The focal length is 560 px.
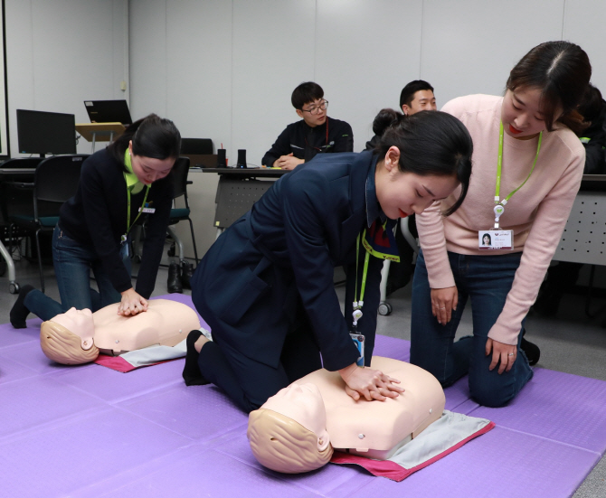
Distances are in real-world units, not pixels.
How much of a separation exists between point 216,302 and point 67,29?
5.37 metres

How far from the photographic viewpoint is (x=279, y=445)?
1168 mm

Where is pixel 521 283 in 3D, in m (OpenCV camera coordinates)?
(0.62, 0.10, 1.60)

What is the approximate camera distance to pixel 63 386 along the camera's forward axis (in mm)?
1715

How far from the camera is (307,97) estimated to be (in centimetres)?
361

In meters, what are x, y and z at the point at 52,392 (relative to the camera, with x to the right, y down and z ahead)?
(-0.74, 0.42, 1.66)

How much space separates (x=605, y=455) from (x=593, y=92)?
6.24 feet

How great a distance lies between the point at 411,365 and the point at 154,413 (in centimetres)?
71

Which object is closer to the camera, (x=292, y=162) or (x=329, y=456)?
(x=329, y=456)

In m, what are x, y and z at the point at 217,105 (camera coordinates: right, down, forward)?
(-0.86, -1.44, 5.66)

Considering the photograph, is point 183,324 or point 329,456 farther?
point 183,324

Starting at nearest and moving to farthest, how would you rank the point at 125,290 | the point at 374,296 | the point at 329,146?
the point at 374,296, the point at 125,290, the point at 329,146

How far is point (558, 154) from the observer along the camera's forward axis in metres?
1.57

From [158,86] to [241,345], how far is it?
526cm

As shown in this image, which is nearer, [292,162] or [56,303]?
[56,303]

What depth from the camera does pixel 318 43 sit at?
4.91 m

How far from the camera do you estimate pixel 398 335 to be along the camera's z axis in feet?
8.30

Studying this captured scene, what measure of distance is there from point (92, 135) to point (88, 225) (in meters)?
3.13

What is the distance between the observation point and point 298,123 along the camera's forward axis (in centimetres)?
398

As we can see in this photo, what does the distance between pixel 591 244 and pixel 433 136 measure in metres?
1.52

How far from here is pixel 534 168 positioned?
160 cm

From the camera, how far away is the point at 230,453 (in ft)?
4.36

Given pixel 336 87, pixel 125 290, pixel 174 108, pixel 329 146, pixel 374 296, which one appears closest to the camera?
pixel 374 296
